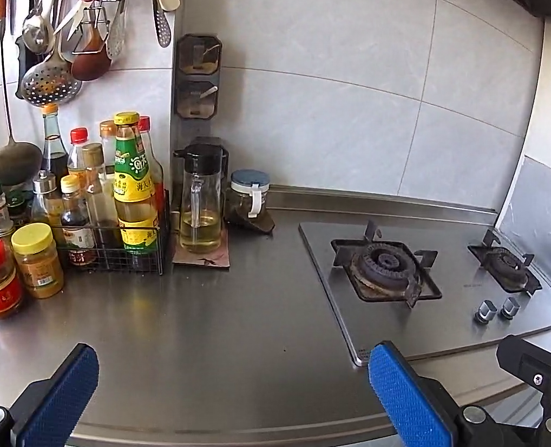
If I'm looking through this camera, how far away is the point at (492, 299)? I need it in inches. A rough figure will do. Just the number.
24
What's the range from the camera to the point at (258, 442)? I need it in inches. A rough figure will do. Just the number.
12
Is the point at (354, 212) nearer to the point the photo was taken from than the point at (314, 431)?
No
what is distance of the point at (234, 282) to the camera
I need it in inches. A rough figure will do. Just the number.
22
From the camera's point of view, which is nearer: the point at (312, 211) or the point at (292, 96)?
point at (292, 96)
